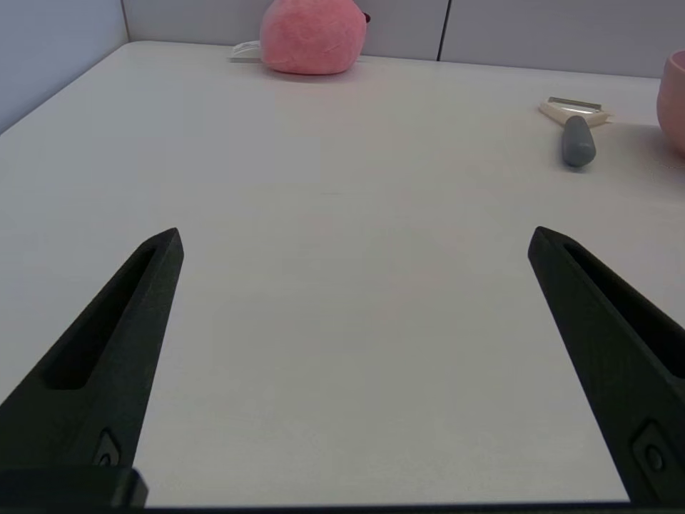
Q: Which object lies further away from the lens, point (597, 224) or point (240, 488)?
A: point (597, 224)
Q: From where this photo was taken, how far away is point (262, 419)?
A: 197mm
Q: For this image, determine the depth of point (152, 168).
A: 349mm
